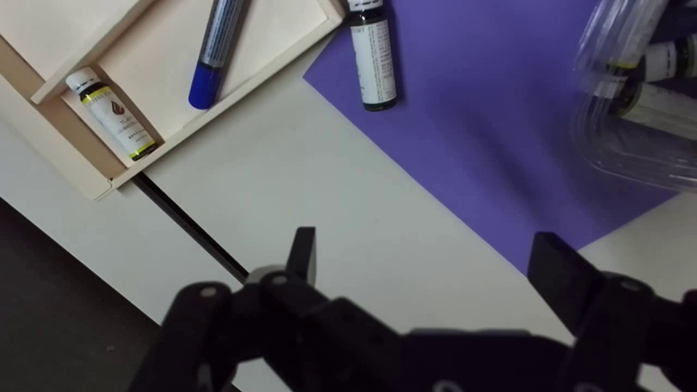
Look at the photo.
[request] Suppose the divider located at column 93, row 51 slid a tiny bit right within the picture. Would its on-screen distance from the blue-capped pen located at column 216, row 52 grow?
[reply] No.
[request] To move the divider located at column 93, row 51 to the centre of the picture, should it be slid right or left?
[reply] Right.
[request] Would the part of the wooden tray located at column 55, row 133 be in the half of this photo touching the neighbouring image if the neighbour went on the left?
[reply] Yes.
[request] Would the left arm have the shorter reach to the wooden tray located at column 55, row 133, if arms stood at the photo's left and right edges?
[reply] Yes.
